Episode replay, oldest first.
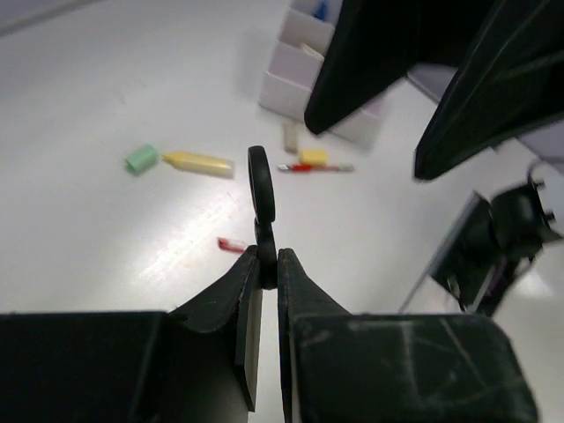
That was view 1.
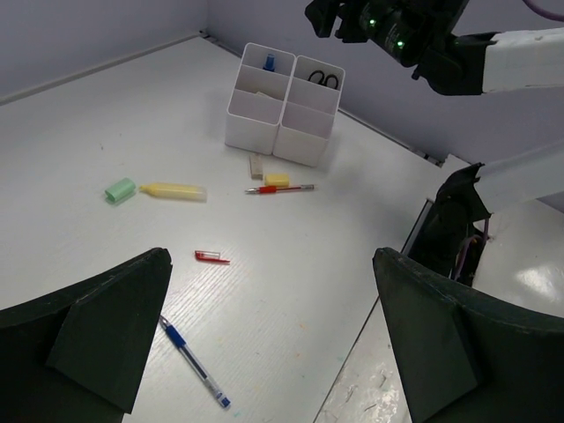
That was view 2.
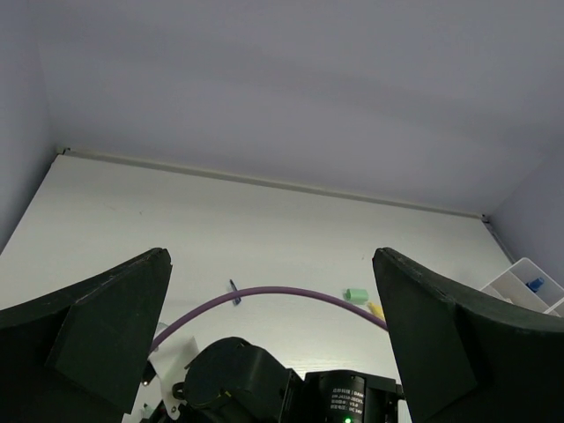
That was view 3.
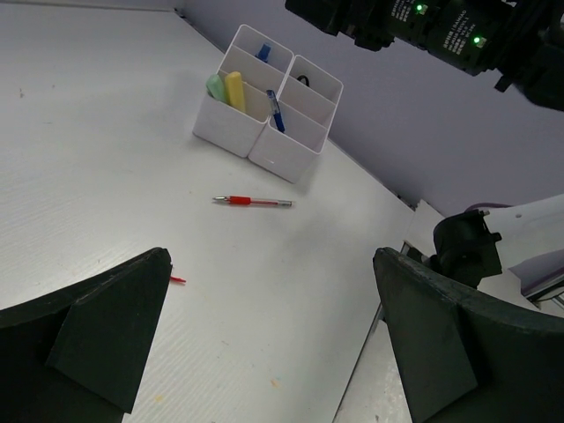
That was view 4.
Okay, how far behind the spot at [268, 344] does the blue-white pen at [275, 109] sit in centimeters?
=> 14.8 centimetres
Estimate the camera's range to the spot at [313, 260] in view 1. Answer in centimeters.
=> 47.5 centimetres
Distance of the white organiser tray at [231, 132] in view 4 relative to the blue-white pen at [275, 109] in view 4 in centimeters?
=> 7.3 centimetres
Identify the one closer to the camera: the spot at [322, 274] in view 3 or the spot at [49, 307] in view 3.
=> the spot at [49, 307] in view 3
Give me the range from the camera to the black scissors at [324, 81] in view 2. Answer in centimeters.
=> 66.9 centimetres
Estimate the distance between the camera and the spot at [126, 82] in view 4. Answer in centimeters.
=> 52.2 centimetres
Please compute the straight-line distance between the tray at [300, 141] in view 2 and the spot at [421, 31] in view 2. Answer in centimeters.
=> 26.5 centimetres
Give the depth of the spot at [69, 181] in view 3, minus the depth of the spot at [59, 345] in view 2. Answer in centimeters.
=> 57.7 centimetres
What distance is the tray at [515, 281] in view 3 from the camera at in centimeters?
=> 66.9 centimetres
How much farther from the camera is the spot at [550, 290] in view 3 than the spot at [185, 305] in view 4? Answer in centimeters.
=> 32.2 centimetres
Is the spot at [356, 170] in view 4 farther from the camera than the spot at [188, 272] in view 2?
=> yes
